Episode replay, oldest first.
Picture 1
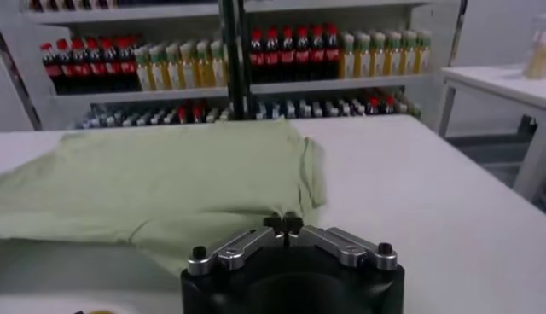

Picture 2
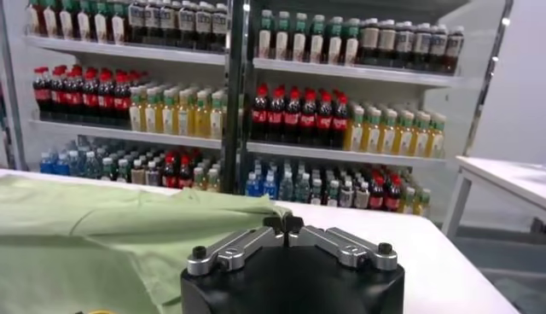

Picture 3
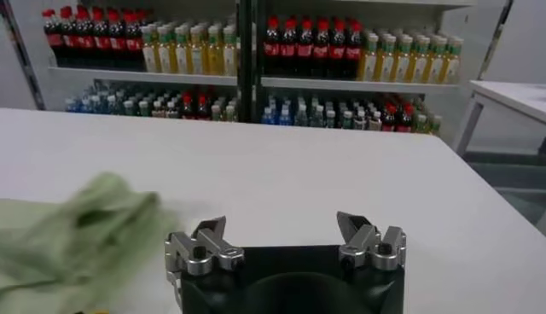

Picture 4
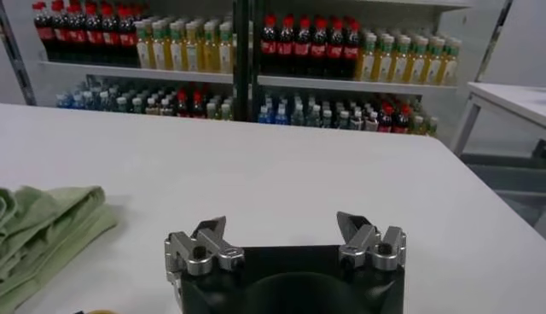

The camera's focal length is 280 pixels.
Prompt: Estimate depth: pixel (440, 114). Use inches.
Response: 54.1

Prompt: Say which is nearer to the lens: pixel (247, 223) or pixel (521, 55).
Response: pixel (247, 223)

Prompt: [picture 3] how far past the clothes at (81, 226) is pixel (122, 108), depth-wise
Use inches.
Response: 41.3

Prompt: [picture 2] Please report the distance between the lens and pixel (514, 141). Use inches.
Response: 72.3

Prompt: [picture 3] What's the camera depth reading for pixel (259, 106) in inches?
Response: 51.9

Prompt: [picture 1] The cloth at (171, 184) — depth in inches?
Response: 18.1

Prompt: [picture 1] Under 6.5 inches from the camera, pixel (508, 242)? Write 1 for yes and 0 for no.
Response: 0

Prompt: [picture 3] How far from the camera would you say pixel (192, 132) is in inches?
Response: 22.9

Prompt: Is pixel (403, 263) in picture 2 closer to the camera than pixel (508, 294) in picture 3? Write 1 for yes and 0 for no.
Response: 0

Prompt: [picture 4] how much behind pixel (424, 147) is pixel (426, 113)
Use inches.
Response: 32.6

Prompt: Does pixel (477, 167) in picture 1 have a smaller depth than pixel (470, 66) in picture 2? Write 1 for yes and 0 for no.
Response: 1

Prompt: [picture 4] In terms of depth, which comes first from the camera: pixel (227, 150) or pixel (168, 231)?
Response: pixel (168, 231)

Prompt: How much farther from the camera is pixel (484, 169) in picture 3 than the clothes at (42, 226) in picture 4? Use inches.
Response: 71.7

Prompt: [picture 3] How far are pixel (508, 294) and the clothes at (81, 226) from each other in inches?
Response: 18.4

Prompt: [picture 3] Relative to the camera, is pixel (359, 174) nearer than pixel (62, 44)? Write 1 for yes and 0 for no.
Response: 1

